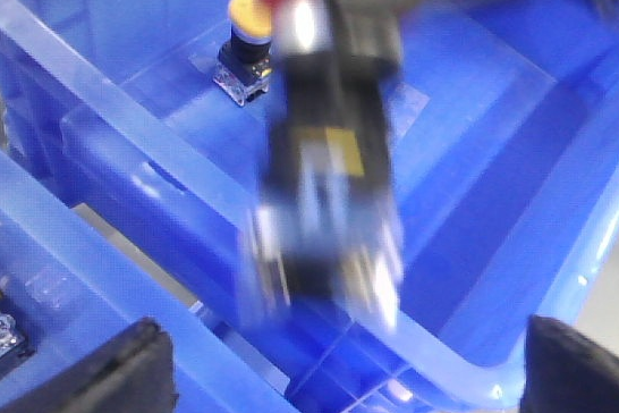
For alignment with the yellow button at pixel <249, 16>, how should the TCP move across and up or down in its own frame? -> Left: 62 millimeters / up: 75 millimeters
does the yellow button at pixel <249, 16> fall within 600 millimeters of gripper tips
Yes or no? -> Yes
